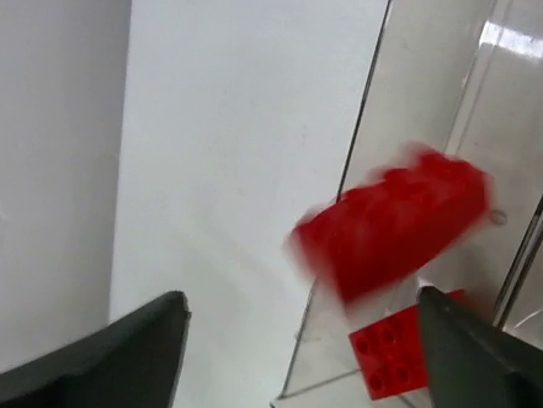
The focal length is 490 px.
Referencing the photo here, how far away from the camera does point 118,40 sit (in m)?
0.604

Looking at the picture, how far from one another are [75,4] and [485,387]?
60.2cm

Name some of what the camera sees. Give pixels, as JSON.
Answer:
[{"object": "blurred red brick", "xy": [397, 223]}, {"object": "clear bin", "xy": [440, 48]}]

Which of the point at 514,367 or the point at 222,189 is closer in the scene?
the point at 514,367

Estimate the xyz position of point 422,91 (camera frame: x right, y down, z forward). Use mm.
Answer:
(71, -52, 226)

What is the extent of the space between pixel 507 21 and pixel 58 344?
2.279 feet

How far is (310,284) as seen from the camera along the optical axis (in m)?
0.300

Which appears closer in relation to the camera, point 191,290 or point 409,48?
point 409,48

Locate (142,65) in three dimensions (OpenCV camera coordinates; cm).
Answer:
(-12.6, -13.5, 50.0)

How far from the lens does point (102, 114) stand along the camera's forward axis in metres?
0.624

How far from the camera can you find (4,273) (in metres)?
0.622

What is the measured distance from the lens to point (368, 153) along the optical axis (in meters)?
0.256

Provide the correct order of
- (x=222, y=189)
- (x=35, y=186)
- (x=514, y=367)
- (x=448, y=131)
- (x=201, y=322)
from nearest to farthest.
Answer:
(x=514, y=367), (x=448, y=131), (x=222, y=189), (x=201, y=322), (x=35, y=186)

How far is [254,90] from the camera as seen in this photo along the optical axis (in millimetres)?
341

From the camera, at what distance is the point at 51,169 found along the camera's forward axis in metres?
0.612

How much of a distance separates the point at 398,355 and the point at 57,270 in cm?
57.1

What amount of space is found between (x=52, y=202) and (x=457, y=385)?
611mm

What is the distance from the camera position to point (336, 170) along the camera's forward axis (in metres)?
0.276
